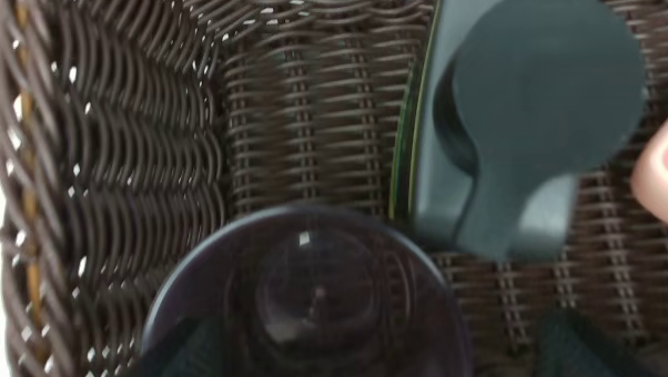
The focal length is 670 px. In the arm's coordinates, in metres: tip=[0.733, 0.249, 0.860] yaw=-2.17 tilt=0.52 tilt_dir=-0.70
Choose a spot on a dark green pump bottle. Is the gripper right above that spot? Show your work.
Dark green pump bottle: pixel (520, 119)
Spot straight below the gripper: (350, 291)
Error right in the image ≈ 0.022 m
Error up in the image ≈ 0.035 m
Image right, in the arm's axes = (cos(yaw), sin(yaw)) = (cos(-2.17), sin(-2.17)) = (-0.564, -0.826)
Image up, in the arm's axes = (-sin(yaw), cos(yaw)) = (0.826, -0.564)
Move = error right × image right + error up × image up = 0.022 × (-0.564, -0.826) + 0.035 × (0.826, -0.564) = (0.017, -0.038) m
Target = tip + move = (0.733, 0.249) + (0.017, -0.038) = (0.750, 0.211) m
Distance to move = √(0.017² + (-0.038)²) = 0.042 m
Lined up (within 0.02 m)? 0.042 ≥ 0.02, so no
